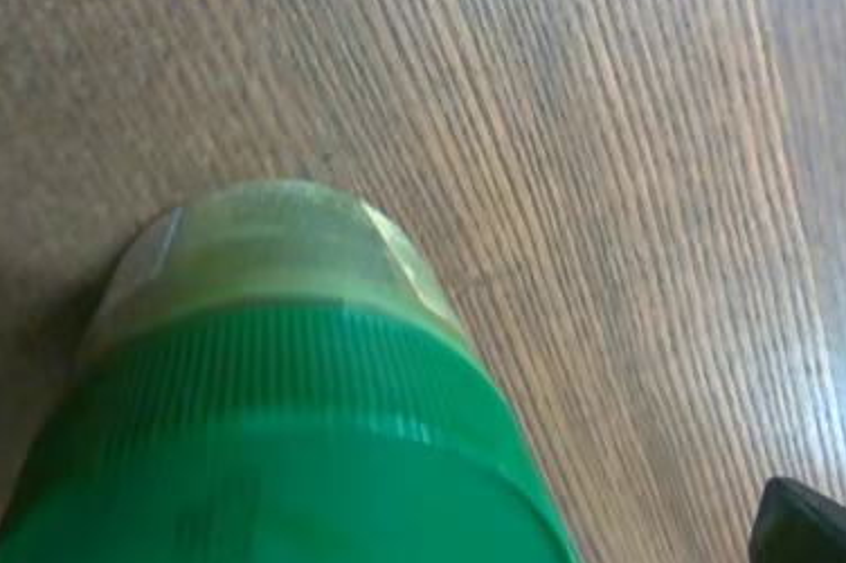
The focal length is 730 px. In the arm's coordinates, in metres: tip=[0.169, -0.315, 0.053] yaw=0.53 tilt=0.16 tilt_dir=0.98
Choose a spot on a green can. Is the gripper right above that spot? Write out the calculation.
Green can: at (284, 503)
Spot straight below the gripper: (379, 518)
Offset right in the picture ≈ -0.012 m
Offset up in the picture ≈ 0.019 m
Picture right, in the arm's axes = (cos(yaw), sin(yaw)) = (cos(0.53), sin(0.53)) = (0.863, 0.506)
Picture up, in the arm's axes = (-sin(yaw), cos(yaw)) = (-0.506, 0.863)
Move = offset right × picture right + offset up × picture up = -0.012 × (0.863, 0.506) + 0.019 × (-0.506, 0.863) = (-0.020, 0.010) m
New position = tip + move = (0.169, -0.315) + (-0.020, 0.010) = (0.149, -0.305) m
Distance to move = √((-0.020)² + 0.010²) = 0.022 m
Lined up (within 0.02 m)? 0.022 ≥ 0.02, so no
